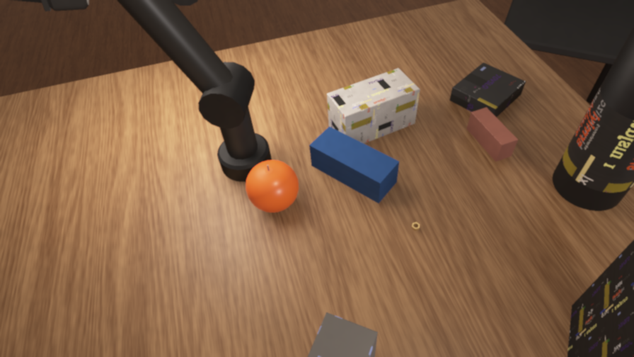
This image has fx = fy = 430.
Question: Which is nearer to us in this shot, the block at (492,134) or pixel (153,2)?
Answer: Pixel (153,2).

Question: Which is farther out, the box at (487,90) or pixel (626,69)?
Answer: The box at (487,90).

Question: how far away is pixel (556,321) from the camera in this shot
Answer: About 0.484 metres.

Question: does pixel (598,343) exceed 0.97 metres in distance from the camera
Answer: No.

